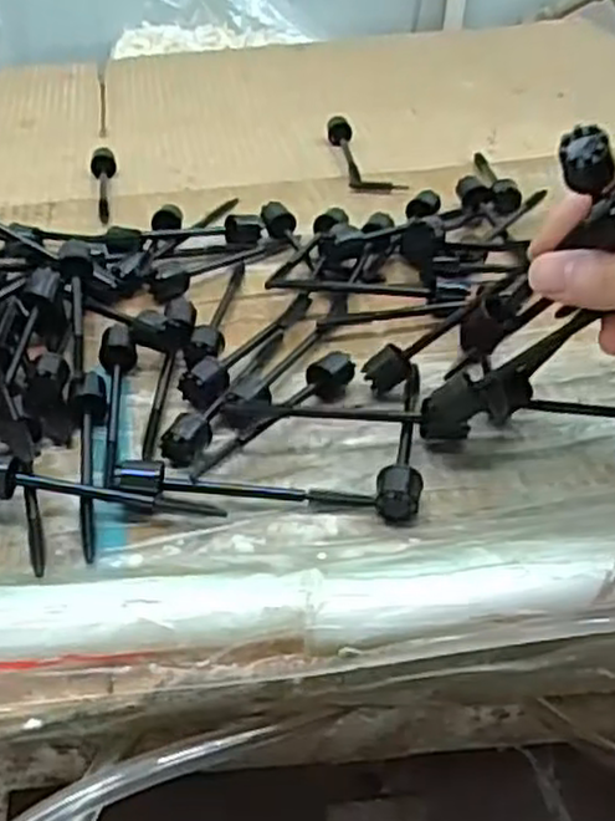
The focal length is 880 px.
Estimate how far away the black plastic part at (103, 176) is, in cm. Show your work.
Opposite edges: (95, 149), (109, 222)
True size ~ 4.3 cm
Size in pixels = sqrt((109 - 95)**2 + (222 - 149)**2) = 74 px
Distance from the camera = focal length * true size / size in pixels = 880 * 4.3 / 74 = 51.1 cm
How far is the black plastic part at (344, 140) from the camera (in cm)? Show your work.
Opposite edges: (329, 118), (394, 191)
True size ~ 5.9 cm
Size in pixels = sqrt((394 - 329)**2 + (191 - 118)**2) = 98 px
Distance from the camera = focal length * true size / size in pixels = 880 * 5.9 / 98 = 53.0 cm
